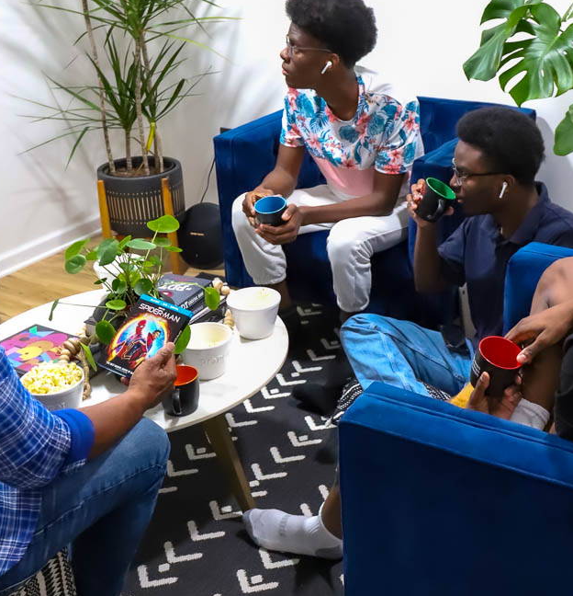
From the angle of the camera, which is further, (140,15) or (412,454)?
(140,15)

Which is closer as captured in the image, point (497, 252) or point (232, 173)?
point (497, 252)

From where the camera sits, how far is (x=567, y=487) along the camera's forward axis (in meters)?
1.03

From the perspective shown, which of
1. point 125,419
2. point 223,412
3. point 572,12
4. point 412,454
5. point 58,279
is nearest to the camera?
point 412,454

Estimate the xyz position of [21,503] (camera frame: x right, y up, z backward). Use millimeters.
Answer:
(-439, -339, -1284)

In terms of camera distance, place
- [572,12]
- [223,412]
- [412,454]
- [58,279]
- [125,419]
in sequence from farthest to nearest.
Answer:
[58,279] > [572,12] > [223,412] > [125,419] > [412,454]

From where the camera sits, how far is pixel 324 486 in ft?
6.89

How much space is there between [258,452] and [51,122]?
2.04m

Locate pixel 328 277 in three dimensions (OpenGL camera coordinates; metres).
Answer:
(0.14, 0.07, -2.65)

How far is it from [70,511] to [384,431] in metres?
0.60

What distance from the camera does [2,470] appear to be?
115 centimetres

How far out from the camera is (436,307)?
255 centimetres

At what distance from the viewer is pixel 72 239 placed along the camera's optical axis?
377cm

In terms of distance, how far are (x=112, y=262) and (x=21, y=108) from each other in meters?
1.82

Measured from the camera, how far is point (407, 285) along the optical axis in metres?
2.55

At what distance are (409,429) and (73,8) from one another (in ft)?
9.79

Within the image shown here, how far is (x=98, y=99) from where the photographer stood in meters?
3.65

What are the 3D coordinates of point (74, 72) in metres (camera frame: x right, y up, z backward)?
(-0.99, 1.06, -3.55)

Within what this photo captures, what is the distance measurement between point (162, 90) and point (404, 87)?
49.4 inches

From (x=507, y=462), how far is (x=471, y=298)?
106 centimetres

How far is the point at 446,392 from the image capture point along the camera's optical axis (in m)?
2.03

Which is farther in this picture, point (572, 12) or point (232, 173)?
point (232, 173)

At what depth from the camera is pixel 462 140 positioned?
203cm
